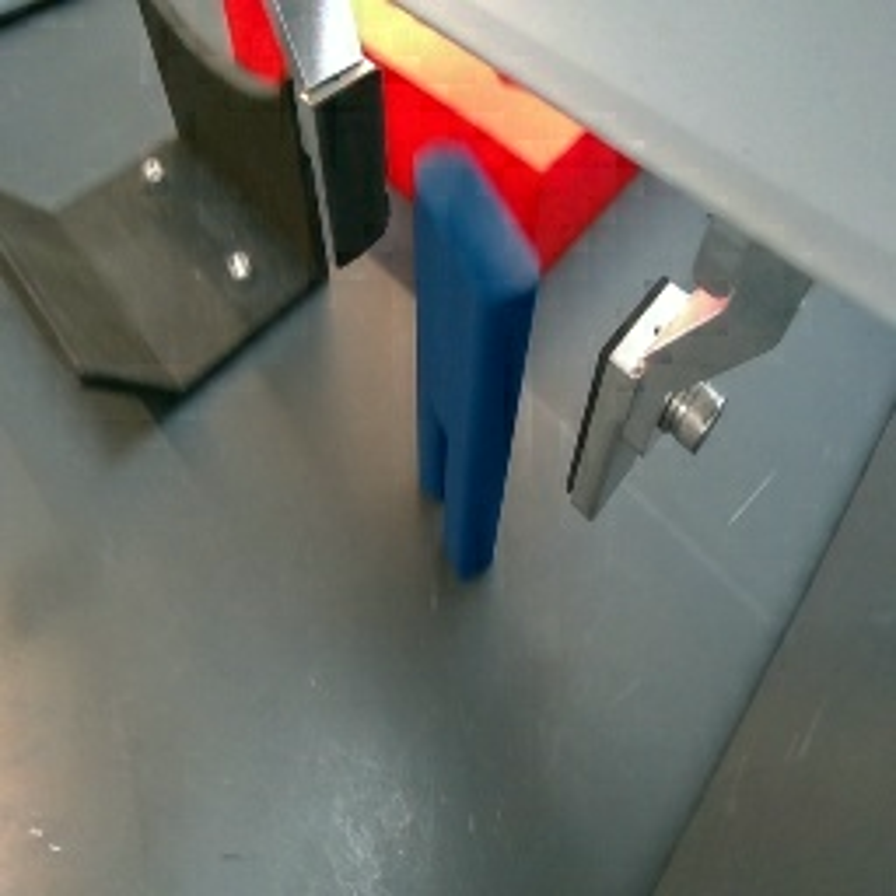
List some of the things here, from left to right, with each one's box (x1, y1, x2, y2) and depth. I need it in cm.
- black metal bracket: [0, 0, 326, 396], 24.6 cm
- red box: [224, 0, 637, 270], 21.8 cm
- blue plastic block: [413, 147, 539, 578], 11.2 cm

